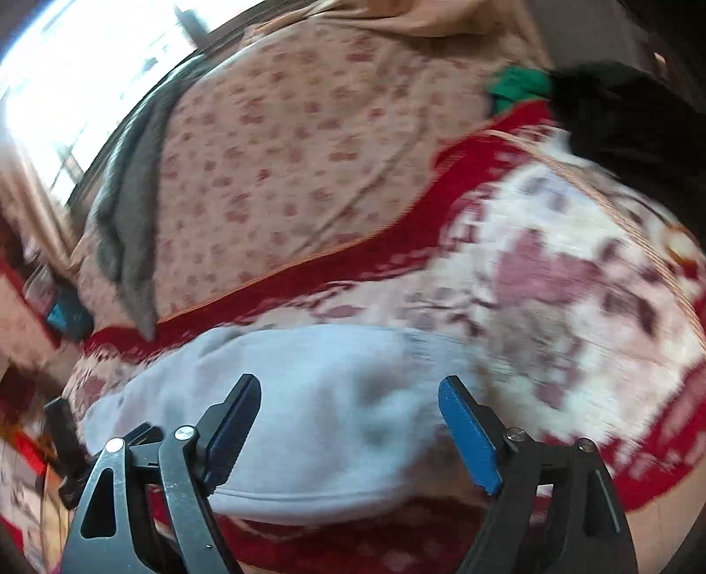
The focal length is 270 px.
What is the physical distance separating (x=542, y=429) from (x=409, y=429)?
0.111 m

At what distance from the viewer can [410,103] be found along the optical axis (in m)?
0.403

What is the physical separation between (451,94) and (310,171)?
0.322m

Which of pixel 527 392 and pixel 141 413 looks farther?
pixel 141 413

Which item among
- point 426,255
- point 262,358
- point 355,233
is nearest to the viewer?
point 262,358

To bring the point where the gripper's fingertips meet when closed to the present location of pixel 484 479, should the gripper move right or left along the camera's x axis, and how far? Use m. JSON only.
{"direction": "right", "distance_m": 0.040}

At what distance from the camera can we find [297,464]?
0.171 m

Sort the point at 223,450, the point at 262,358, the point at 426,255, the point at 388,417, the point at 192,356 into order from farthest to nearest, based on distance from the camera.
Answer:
the point at 426,255 > the point at 192,356 > the point at 262,358 > the point at 388,417 > the point at 223,450

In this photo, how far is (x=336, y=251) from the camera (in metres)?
0.503

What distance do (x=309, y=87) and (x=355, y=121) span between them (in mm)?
121

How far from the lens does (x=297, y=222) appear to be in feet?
1.633

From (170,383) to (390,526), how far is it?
35.4 centimetres

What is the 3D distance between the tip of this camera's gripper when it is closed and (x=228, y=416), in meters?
0.064

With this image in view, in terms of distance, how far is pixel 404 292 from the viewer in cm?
35.4

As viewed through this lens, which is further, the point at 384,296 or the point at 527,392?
the point at 384,296

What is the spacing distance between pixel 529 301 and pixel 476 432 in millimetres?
186

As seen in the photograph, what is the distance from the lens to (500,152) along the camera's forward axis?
0.279 meters

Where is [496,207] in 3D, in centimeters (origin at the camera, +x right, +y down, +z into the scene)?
(17.3, -11.4, 27.2)

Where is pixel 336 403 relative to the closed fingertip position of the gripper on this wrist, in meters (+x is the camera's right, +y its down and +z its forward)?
(-0.011, 0.035, 0.054)

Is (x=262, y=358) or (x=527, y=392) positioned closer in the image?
(x=527, y=392)

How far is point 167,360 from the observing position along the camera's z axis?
0.353 metres

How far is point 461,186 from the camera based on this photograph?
1.110ft

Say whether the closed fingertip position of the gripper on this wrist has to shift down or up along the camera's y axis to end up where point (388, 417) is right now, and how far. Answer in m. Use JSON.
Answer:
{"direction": "down", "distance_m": 0.039}

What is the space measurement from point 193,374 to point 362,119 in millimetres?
528

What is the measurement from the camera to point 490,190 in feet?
0.934

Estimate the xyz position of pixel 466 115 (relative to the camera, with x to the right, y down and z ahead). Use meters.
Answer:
(0.219, -0.352, 0.382)

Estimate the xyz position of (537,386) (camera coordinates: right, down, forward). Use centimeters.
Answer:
(15.6, 6.9, 17.8)
